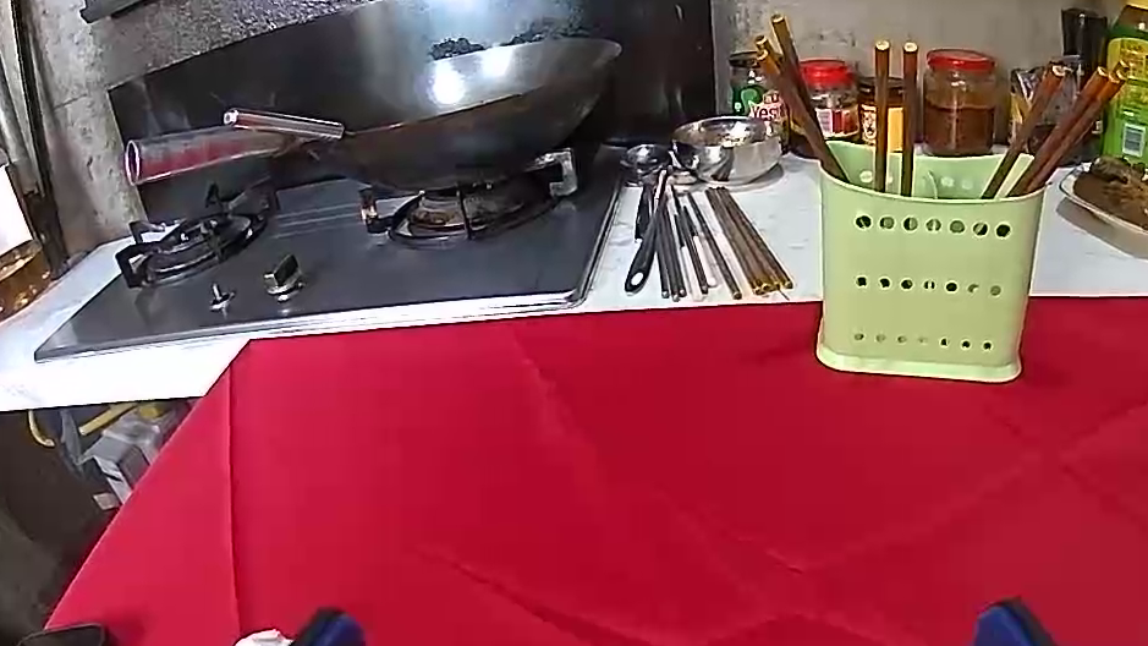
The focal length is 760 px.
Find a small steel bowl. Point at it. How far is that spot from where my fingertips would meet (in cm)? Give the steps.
Where the fingertips would meet: at (665, 605), depth ≈ 13.1 cm
Small steel bowl: at (740, 149), depth ≈ 79.0 cm
Ahead = object depth - fingertip depth = 79.0 - 13.1 = 65.9 cm
Right of the fingertips ≈ 8.0 cm
Down from the fingertips ≈ -31.8 cm
Total distance = √(ahead² + right² + down²) = √(65.9² + 8.0² + (-31.8)²) = 73.6 cm
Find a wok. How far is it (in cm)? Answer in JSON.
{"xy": [474, 116], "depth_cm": 59.5}
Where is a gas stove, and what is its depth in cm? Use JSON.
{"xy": [230, 248], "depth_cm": 80.1}
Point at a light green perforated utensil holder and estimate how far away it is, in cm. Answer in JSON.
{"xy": [929, 277], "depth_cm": 44.3}
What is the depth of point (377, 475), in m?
0.45
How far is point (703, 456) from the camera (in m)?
0.44
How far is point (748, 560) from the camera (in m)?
0.37
